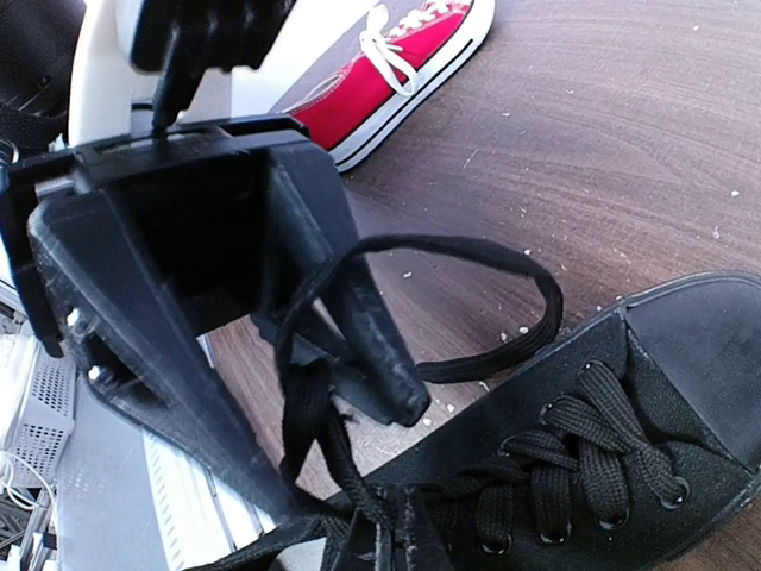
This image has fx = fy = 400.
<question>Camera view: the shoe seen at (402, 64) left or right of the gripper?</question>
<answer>Right.</answer>
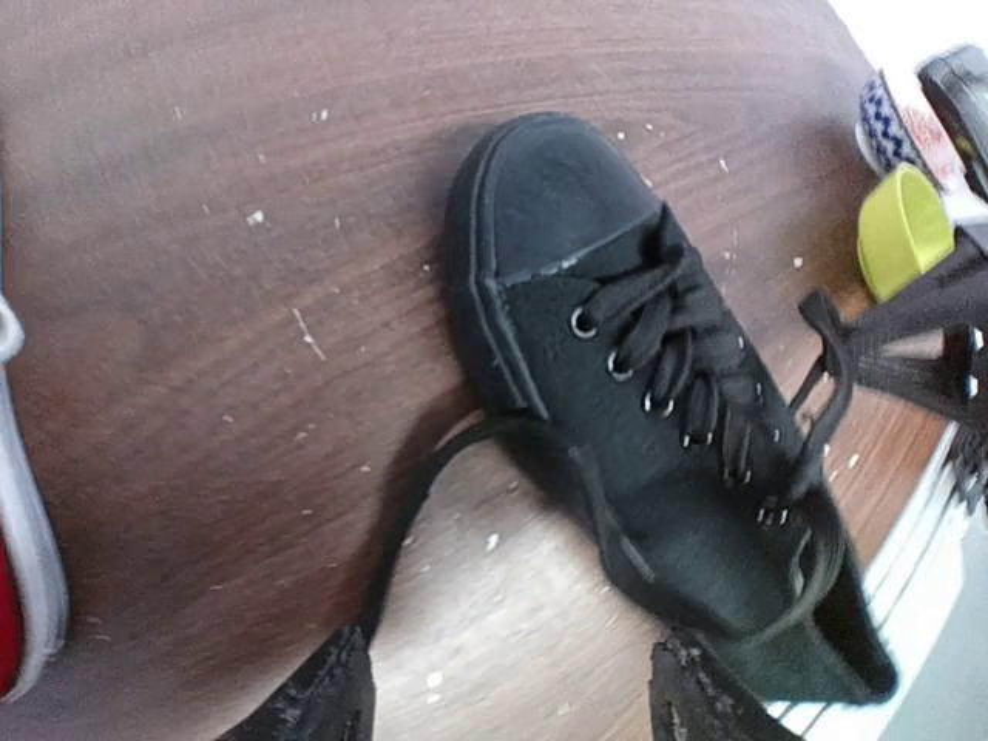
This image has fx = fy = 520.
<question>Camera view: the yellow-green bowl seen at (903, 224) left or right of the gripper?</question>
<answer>Right.</answer>
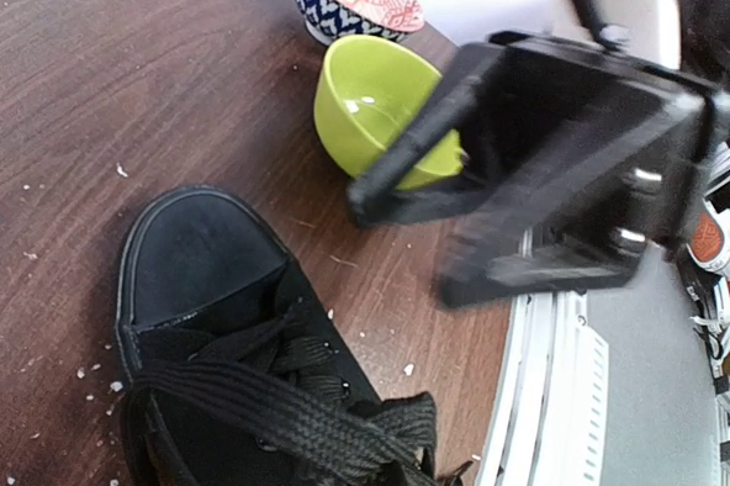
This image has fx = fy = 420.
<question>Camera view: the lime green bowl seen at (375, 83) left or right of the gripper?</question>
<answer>Right.</answer>
